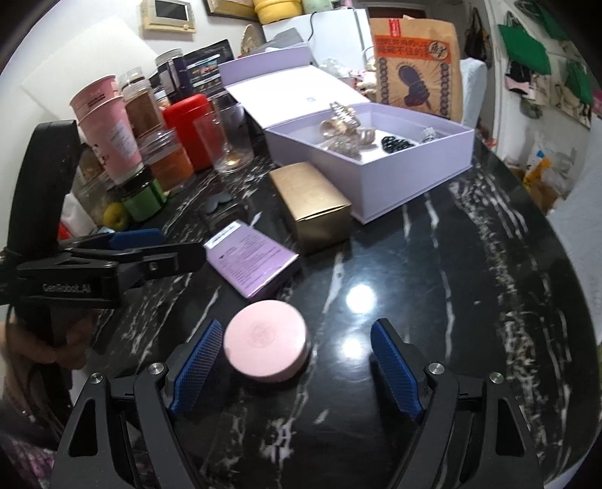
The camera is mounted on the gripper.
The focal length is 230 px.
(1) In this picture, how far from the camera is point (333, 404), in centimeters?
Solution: About 10.6 cm.
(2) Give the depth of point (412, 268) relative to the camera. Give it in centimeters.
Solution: About 15.5 cm.
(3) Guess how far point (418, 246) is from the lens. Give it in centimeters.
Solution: About 16.8 cm.
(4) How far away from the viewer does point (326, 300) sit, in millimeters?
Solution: About 154 mm.
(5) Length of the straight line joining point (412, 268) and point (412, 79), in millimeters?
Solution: About 334 mm.
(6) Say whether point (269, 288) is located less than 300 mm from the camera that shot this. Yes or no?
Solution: Yes.
